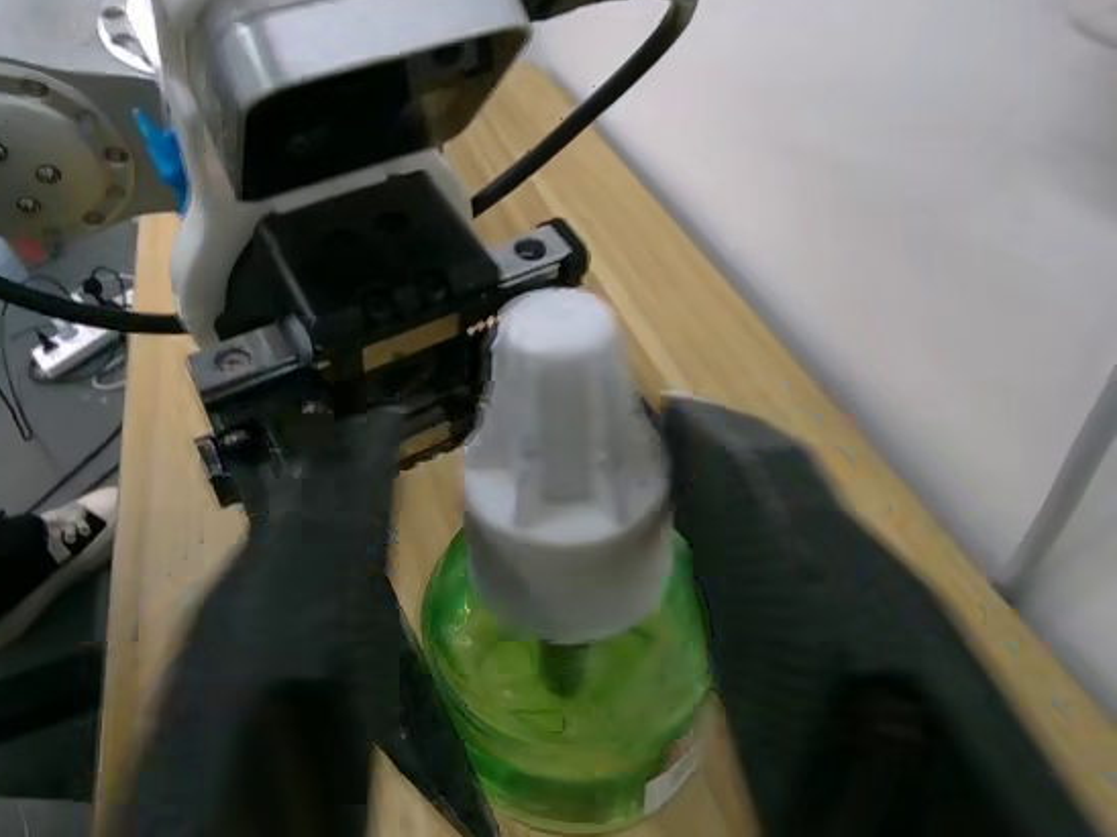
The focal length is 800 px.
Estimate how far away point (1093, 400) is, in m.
0.224
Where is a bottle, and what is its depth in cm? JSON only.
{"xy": [561, 618], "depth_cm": 9.8}
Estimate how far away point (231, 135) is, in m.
0.106
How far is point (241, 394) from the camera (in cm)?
13.2
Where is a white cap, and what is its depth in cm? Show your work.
Pixel: (567, 479)
Edges: (465, 473), (662, 459)
Size in pixels = √((662 - 465)² + (473 - 459)²) = 197 px
True size ≈ 2.3 cm
Distance from the camera = focal length × true size / size in pixels = 800 × 2.3 / 197 = 9.3 cm
